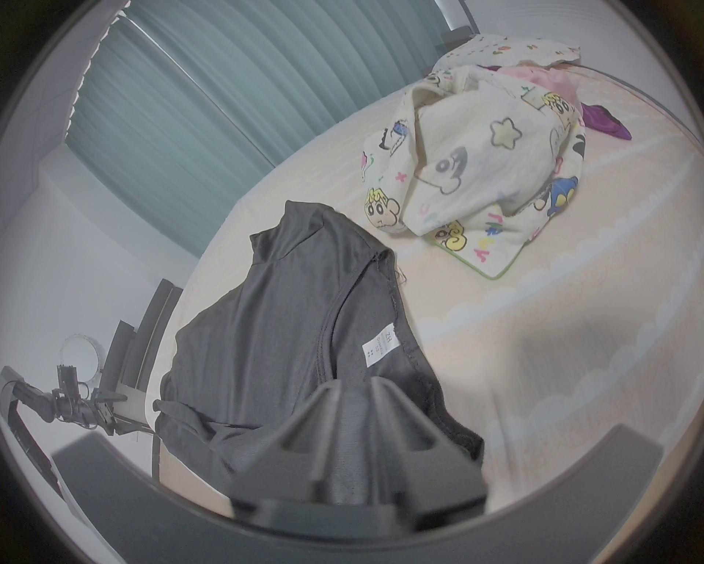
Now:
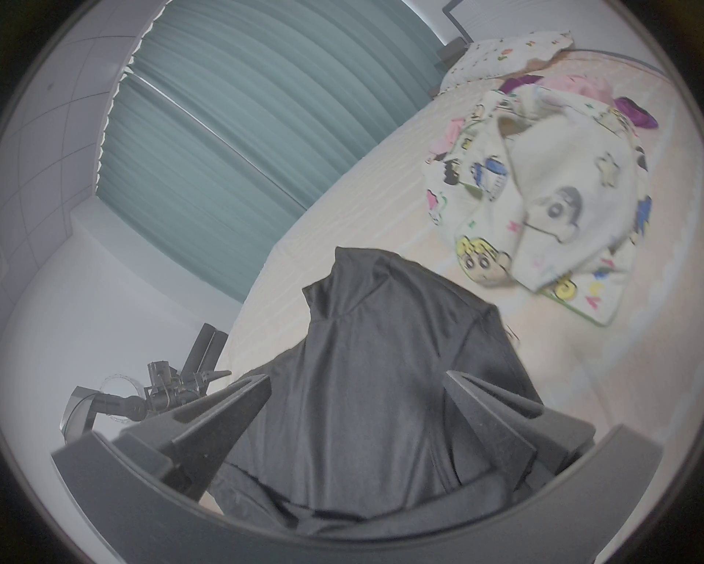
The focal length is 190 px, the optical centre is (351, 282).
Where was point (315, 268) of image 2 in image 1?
[268, 220]
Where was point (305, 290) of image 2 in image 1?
[252, 237]
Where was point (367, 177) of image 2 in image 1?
[335, 141]
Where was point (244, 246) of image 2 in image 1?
[209, 200]
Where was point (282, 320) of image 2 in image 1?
[232, 268]
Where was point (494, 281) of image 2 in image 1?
[390, 227]
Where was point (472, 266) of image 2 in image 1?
[372, 212]
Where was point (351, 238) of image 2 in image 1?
[304, 194]
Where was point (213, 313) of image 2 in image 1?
[174, 270]
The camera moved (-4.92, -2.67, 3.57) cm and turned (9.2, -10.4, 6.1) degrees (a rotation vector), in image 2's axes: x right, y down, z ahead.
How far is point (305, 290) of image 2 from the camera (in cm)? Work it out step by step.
Same point in image 1: (252, 237)
Lens distortion: too large to triangulate
Estimated depth ≈ 35.1 cm
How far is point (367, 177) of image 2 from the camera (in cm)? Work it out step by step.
Same point in image 1: (335, 141)
Lens distortion: too large to triangulate
Estimated depth ≈ 61.8 cm
